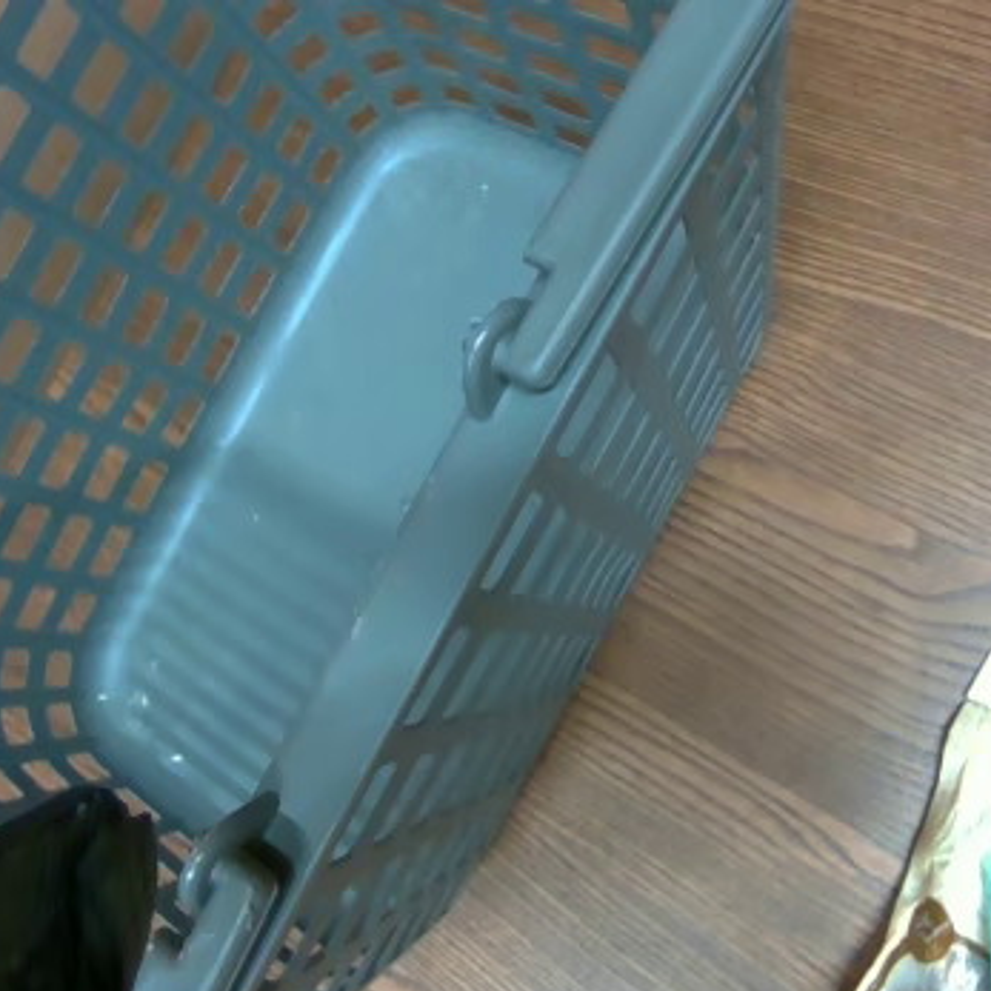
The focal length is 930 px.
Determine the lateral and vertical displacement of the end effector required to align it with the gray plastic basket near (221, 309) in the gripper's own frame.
Left: 17.2 centimetres; down: 3.2 centimetres.
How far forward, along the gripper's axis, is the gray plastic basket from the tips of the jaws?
Around 36.4 centimetres.
